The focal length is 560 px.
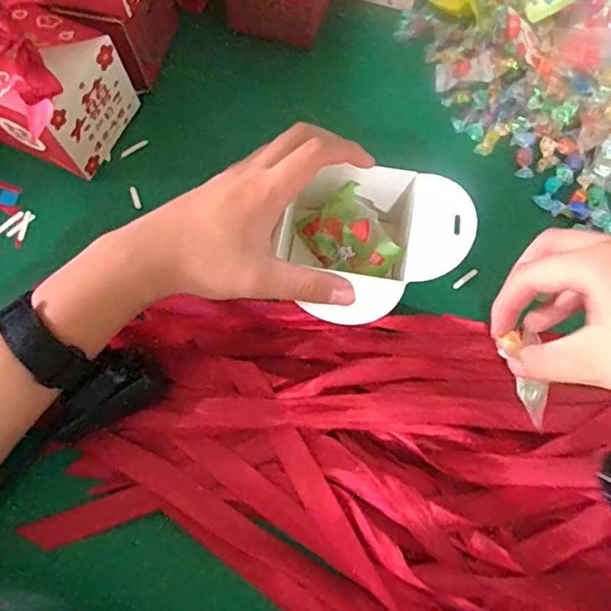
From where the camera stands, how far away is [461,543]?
0.358 metres

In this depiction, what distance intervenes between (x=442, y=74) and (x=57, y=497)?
0.446 m

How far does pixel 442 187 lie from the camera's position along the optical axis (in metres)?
0.352

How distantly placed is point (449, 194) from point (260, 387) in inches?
7.02

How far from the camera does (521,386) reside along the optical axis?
356 mm

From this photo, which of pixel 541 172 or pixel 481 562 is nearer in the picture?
pixel 481 562

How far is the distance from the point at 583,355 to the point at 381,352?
0.146 meters

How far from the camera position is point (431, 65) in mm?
482

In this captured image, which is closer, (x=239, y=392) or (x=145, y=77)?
(x=239, y=392)

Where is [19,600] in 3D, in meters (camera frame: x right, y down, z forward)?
(-0.186, 0.188, 0.399)

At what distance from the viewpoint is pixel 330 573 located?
0.370m

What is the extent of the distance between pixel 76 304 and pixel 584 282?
0.277m

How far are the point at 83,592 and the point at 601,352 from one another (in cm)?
36.5

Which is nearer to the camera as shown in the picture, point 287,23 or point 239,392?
point 239,392

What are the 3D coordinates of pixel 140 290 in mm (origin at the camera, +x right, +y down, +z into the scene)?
(-96, -11, 333)

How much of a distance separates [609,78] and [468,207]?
0.204 meters

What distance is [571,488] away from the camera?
1.204 feet

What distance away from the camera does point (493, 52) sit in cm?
46.9

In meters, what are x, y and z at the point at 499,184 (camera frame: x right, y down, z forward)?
(0.165, -0.104, 0.454)

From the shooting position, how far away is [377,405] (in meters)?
0.377

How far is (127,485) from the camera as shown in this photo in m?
0.379
